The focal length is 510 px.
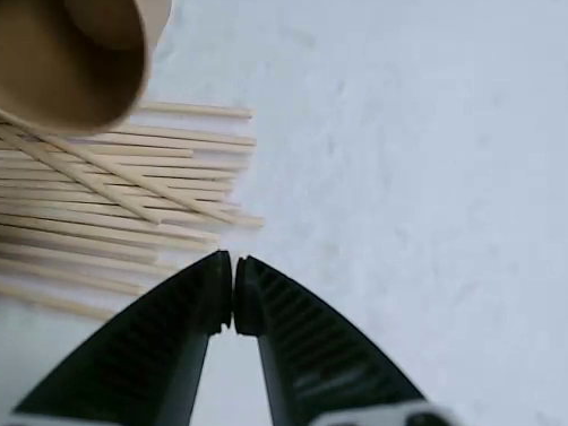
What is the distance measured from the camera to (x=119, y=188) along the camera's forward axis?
274 millimetres

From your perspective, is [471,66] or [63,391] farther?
[471,66]

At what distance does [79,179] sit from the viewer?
269 millimetres

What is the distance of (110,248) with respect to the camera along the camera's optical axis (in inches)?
10.40

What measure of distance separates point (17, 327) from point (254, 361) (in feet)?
0.383

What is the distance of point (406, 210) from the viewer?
30.8cm

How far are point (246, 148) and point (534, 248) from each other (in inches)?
7.16

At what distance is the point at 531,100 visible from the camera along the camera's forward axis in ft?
1.165

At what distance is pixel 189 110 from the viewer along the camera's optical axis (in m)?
0.295

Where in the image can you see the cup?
(65, 36)

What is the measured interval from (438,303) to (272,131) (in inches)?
5.35

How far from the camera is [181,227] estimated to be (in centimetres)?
27.6

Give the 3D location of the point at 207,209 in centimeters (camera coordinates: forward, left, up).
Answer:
(27.8, 4.2, 0.2)

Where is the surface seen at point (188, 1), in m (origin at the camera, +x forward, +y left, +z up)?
(0.320, 0.061, 0.134)

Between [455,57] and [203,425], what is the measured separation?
0.915 ft

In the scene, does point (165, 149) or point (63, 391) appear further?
point (165, 149)

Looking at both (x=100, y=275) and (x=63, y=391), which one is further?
(x=100, y=275)

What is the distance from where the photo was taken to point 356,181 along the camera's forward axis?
30.7cm
